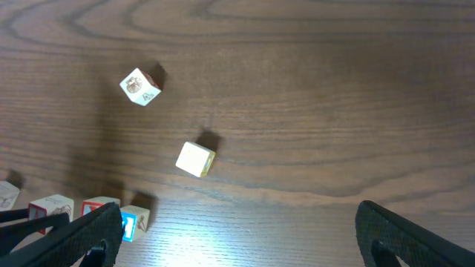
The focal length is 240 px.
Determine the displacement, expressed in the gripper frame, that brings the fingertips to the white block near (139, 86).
115 mm to the left, 3 mm up, 208 mm forward.
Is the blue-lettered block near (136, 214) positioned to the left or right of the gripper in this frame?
Left.
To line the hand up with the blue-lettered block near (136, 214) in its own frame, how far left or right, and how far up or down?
112 mm to the left, 125 mm down.
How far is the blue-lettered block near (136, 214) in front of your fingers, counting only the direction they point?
134 mm.
